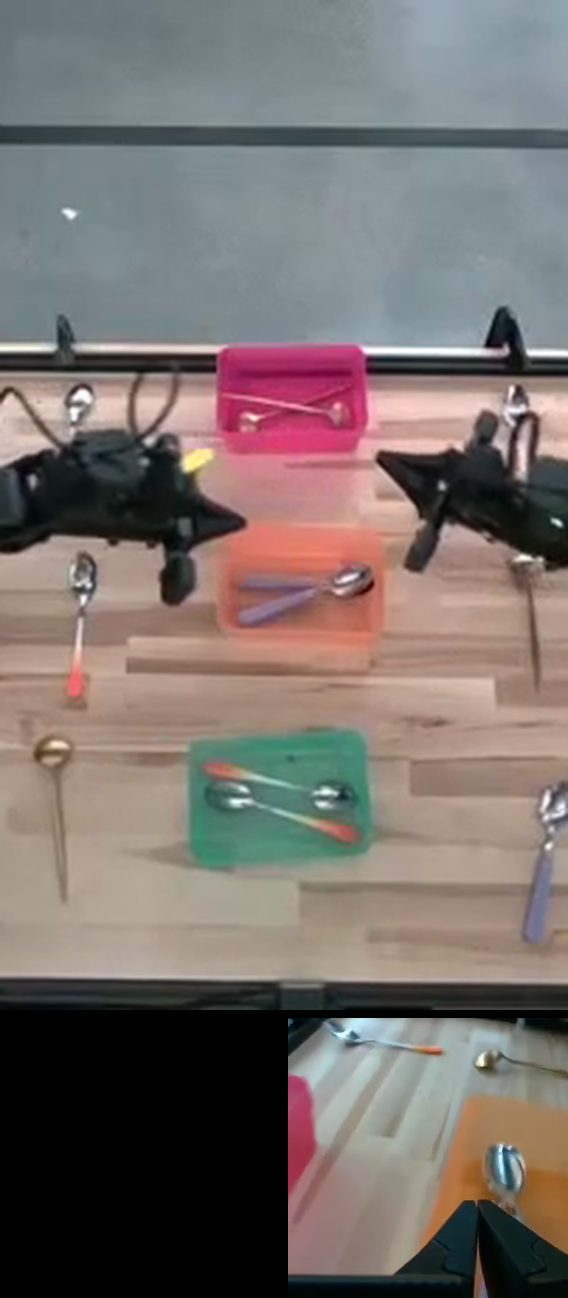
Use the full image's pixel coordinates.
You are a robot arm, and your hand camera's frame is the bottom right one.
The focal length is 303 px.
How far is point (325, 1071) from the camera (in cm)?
38.5
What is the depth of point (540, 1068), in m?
0.426
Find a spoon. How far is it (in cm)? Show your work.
Location: (505, 1169)
Edge pixels: (485, 1179), (524, 1179)
Apparent span = 524 − 485 = 39 px
Real span ≈ 3.4 cm
Distance from the camera = focal length × real span ÷ apparent span = 303 × 3.4 ÷ 39 = 26.4 cm
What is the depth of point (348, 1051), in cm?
42.2
